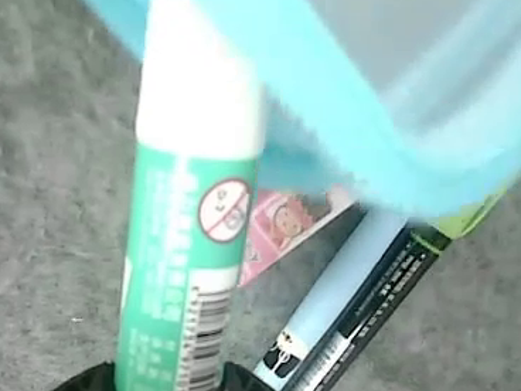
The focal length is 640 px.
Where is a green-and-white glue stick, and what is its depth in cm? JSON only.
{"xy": [200, 115], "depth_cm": 9.9}
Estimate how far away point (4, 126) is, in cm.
17.6
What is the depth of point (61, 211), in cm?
18.5
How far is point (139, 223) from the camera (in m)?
0.11
